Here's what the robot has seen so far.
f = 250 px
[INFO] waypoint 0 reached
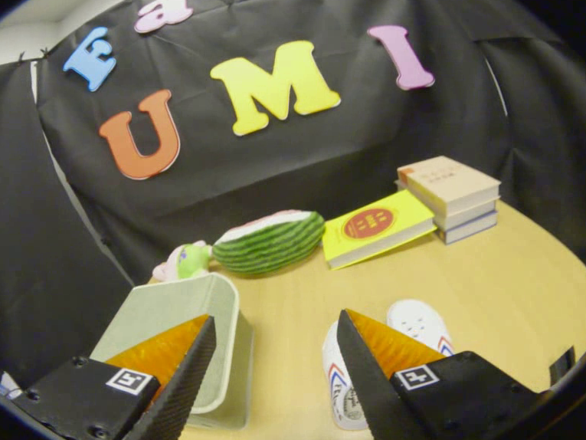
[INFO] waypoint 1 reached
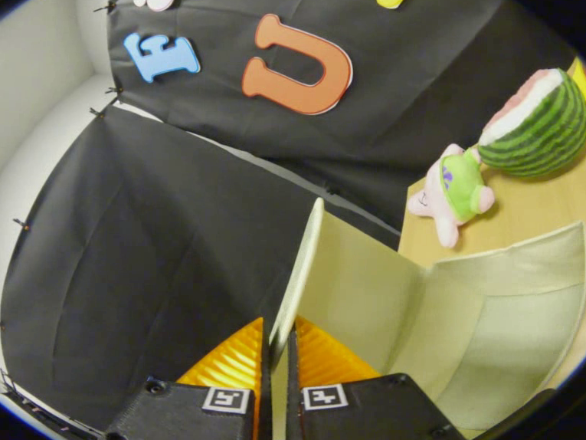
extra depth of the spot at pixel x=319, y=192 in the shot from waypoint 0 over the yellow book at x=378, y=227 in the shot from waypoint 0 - 21.7 centimetres
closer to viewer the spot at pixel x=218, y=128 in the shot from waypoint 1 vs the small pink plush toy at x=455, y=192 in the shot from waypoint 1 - The small pink plush toy at x=455, y=192 in the shot from waypoint 1
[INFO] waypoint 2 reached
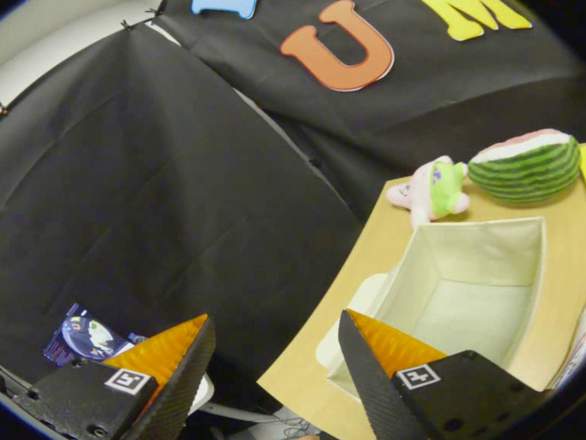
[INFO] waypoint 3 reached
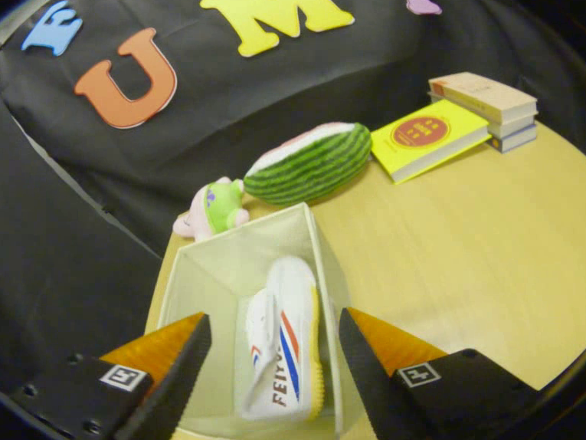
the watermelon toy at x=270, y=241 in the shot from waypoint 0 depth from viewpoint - 56.6 centimetres
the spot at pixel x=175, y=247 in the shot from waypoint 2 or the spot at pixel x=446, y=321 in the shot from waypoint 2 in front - The spot at pixel x=446, y=321 in the shot from waypoint 2
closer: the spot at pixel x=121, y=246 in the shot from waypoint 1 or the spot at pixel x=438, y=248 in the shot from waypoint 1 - The spot at pixel x=438, y=248 in the shot from waypoint 1
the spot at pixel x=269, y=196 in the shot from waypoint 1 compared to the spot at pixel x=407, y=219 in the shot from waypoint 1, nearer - The spot at pixel x=407, y=219 in the shot from waypoint 1
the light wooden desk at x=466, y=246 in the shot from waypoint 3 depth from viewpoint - 31.8 centimetres
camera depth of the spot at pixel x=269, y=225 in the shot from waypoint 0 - 56.8 centimetres
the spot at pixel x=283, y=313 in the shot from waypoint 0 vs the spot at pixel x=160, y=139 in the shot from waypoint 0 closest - The spot at pixel x=283, y=313 in the shot from waypoint 0
